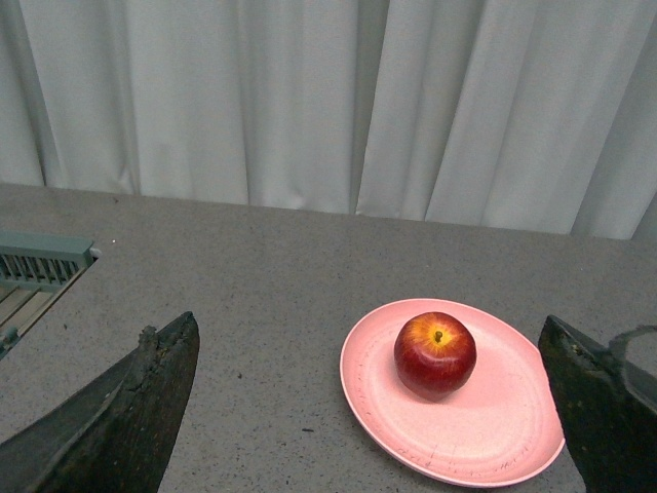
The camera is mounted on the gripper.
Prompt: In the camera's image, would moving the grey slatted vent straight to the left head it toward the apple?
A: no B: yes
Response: A

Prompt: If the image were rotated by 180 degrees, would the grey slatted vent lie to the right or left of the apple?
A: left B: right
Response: B

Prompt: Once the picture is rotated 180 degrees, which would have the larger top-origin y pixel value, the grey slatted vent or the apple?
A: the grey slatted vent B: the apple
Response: A

